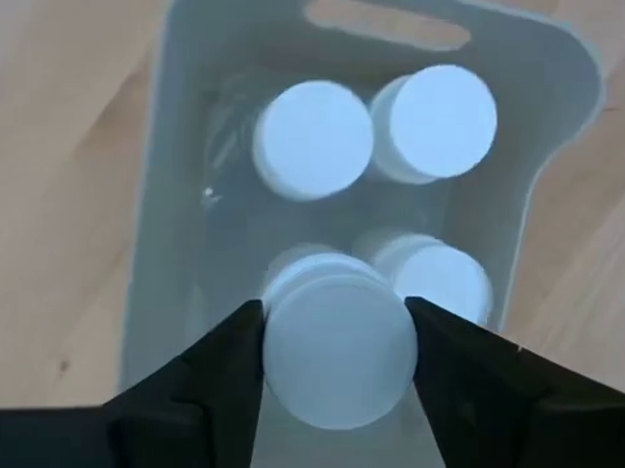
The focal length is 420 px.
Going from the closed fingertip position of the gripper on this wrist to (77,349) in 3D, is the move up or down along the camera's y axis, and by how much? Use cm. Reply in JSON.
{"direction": "down", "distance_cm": 3.5}

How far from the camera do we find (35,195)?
0.604ft

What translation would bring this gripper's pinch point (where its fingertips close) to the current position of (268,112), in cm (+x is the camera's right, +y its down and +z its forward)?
(-1.8, -5.5, 1.2)

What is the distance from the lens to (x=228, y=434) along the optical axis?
2.71 inches

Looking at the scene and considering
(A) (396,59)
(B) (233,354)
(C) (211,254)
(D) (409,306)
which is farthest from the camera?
(C) (211,254)

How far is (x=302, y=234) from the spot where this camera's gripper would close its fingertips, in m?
0.10

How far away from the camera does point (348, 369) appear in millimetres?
93

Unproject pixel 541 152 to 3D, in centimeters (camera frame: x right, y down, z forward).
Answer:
(8.2, -2.9, 15.4)

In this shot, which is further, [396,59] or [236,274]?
[236,274]

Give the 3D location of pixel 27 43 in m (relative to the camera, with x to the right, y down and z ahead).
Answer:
(-0.124, -0.083, 0.177)

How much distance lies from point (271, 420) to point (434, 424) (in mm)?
134

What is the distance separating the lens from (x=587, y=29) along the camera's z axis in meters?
0.22

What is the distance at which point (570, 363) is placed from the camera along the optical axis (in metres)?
0.23

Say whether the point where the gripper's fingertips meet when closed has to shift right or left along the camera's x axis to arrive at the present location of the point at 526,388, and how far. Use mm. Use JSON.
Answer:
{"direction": "right", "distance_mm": 26}

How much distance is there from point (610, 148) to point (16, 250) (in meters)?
0.30

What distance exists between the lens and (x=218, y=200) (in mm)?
196

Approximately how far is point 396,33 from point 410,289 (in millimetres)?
129

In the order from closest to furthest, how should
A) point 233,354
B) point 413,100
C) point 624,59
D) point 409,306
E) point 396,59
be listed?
point 233,354 → point 409,306 → point 413,100 → point 396,59 → point 624,59

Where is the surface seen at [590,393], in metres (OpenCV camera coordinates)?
(0.039, 0.022, 0.060)

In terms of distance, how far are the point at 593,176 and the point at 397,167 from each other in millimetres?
142

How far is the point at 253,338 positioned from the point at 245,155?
0.12m

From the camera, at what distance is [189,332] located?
0.655ft

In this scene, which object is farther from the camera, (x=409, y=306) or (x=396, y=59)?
(x=396, y=59)

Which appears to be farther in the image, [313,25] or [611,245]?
[611,245]

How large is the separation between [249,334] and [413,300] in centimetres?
4.3

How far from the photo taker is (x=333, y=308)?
0.302 ft

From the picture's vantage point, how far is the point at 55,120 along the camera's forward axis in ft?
0.60
